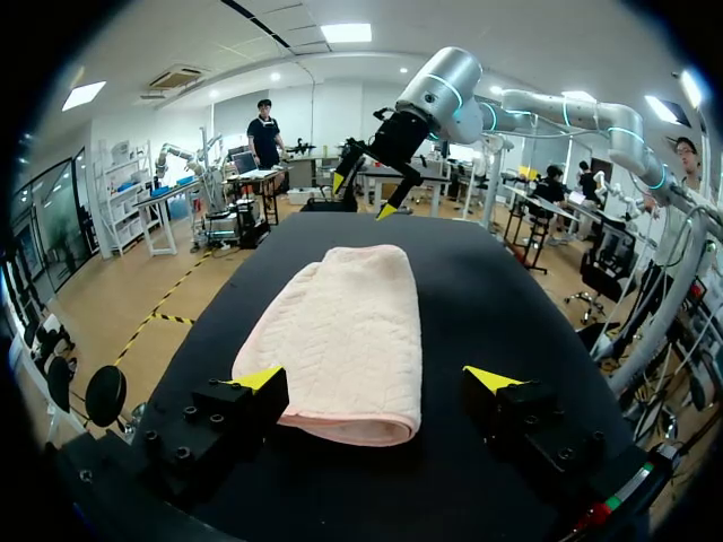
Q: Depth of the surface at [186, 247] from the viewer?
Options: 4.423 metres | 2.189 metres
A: 2.189 metres
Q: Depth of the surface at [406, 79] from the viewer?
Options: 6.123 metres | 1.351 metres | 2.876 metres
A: 2.876 metres
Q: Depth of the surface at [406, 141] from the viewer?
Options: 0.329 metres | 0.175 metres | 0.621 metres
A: 0.329 metres
